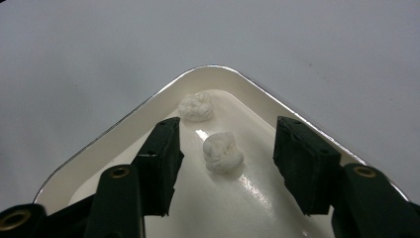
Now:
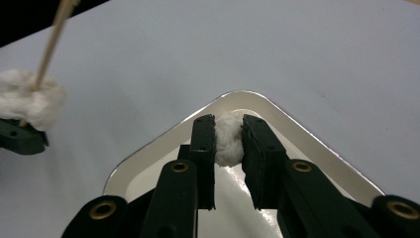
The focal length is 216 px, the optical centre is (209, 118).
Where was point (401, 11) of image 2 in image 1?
out of view
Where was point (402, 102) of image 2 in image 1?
[406, 63]
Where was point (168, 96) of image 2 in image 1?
[123, 80]
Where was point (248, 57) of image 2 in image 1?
[217, 24]
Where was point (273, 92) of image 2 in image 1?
[249, 64]
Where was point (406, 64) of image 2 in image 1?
[408, 16]
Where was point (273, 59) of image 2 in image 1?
[248, 23]
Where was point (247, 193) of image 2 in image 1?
[218, 196]
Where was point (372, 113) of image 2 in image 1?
[370, 80]
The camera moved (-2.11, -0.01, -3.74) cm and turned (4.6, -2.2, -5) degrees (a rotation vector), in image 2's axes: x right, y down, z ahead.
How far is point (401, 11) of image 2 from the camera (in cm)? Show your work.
Match in image 1: out of view, so can't triangulate
Estimated depth ≈ 23.6 cm
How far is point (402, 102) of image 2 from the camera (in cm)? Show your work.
Match in image 1: (406, 63)
Lens distortion: small
With the camera's turn undone = (406, 63) rotated by (-4.6, 2.2, 5) degrees = (422, 97)
Disparity in x = 422 − 402 = 20 px
Pixels from centre = 422 − 209 = 213 px
Depth = (focal length × move right − pixels from centre × move ahead) ÷ disparity = (216 × (-2.11) − 213 × (-3.74)) ÷ 20 = (-455.76 − (-796.62)) ÷ 20 = 340.86 ÷ 20 = 17.0 cm
